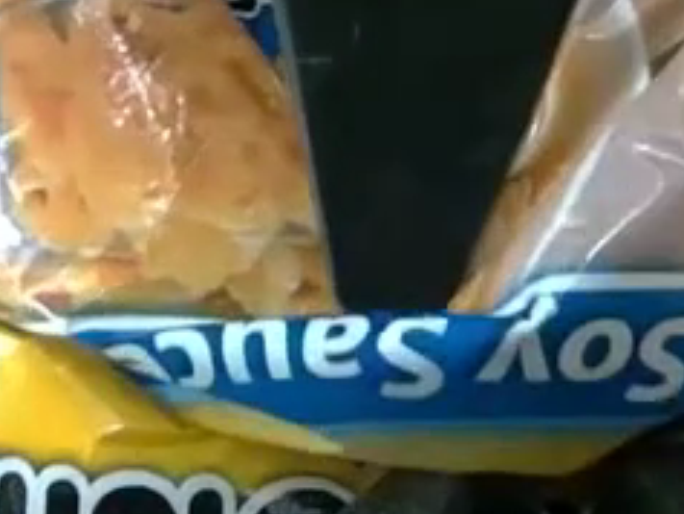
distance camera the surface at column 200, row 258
9.7 centimeters
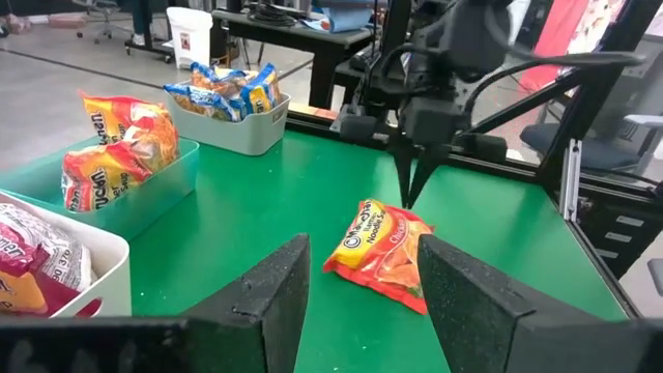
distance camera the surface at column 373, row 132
37.3 centimeters
